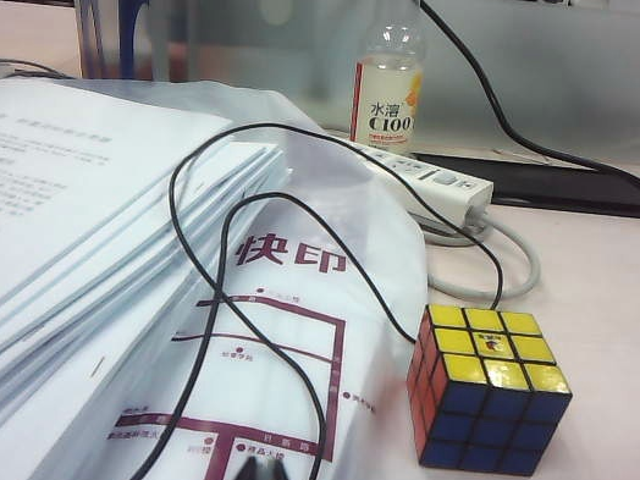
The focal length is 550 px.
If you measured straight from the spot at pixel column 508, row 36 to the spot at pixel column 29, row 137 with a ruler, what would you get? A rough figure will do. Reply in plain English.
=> The straight-line distance between the spot at pixel column 508, row 36 and the spot at pixel column 29, row 137 is 49 centimetres.
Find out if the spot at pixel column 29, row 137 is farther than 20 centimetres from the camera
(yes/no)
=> Yes.
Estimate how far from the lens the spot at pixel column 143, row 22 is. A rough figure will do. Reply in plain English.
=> Seen from the camera, the spot at pixel column 143, row 22 lies at a depth of 48 centimetres.
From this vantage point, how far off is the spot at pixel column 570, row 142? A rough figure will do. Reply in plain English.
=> The distance from the camera to the spot at pixel column 570, row 142 is 67 centimetres.
